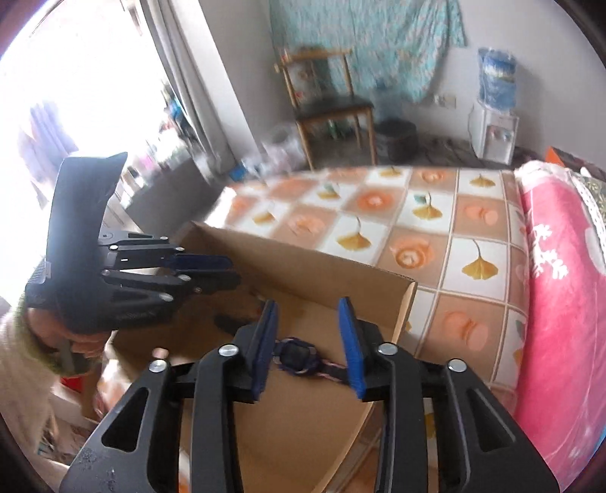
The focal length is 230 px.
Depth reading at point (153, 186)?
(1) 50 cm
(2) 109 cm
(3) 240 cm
(2) 109 cm

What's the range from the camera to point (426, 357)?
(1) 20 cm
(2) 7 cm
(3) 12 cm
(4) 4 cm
(1) 20 cm

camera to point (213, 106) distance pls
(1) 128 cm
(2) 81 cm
(1) 128 cm

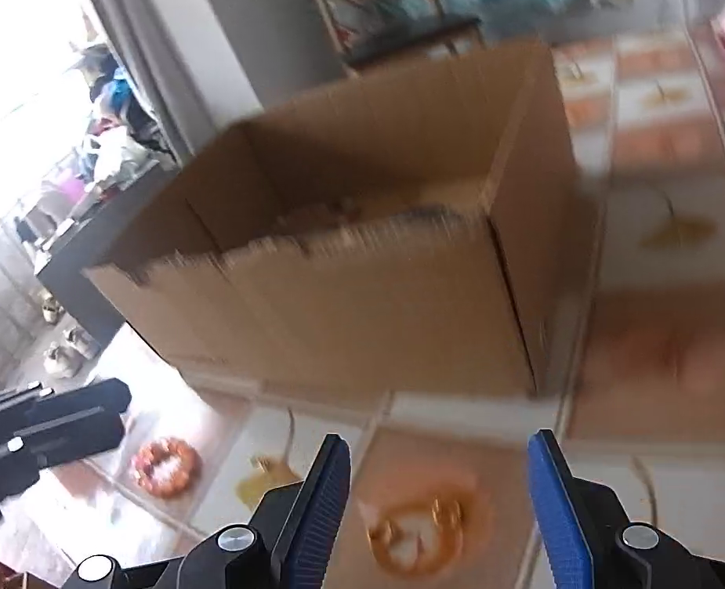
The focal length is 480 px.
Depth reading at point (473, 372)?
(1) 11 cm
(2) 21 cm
(2) 21 cm

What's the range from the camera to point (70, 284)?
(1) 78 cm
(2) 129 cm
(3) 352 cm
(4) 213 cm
(2) 129 cm

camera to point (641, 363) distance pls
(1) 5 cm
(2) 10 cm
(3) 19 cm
(3) 19 cm

